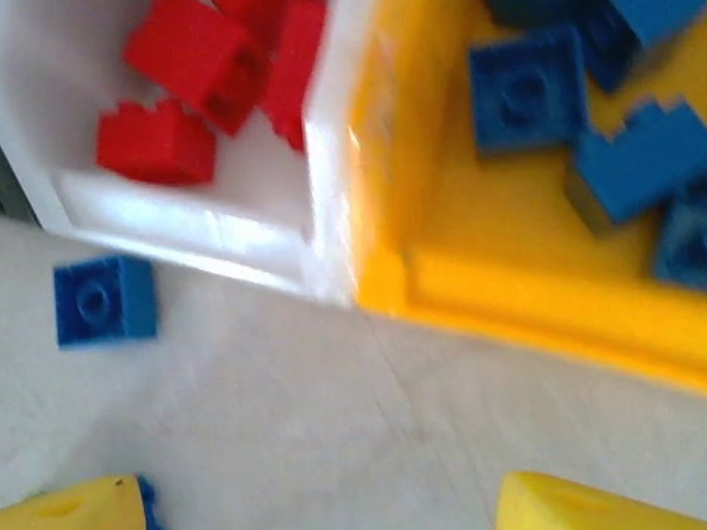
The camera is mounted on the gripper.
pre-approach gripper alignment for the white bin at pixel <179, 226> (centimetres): left by 4.3, then up by 0.4
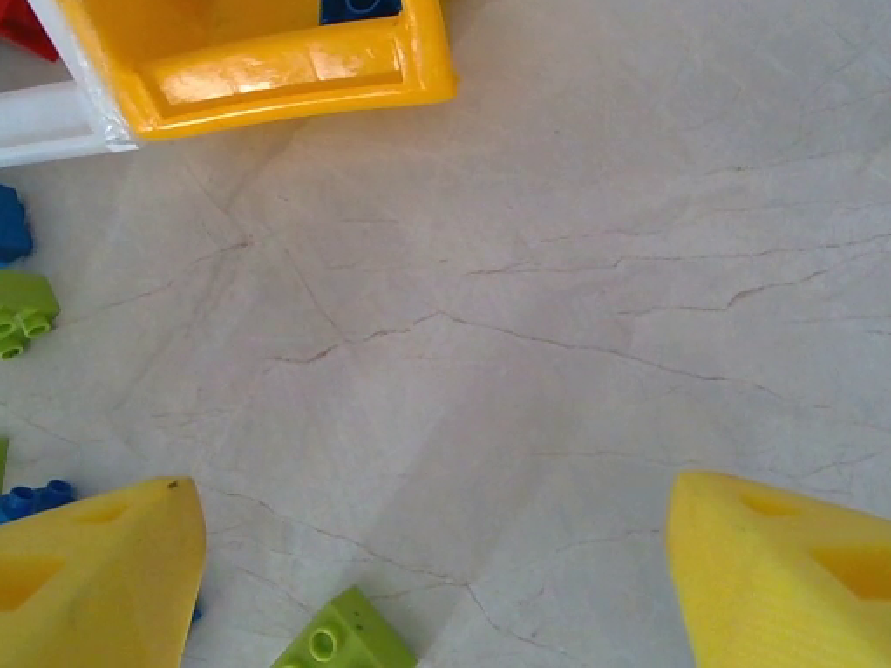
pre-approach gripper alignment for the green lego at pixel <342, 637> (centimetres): left by 2.6, then down by 12.5
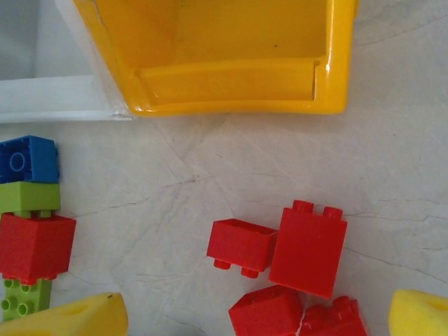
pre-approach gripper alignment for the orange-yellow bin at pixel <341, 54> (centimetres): right by 3.7, then up by 6.2
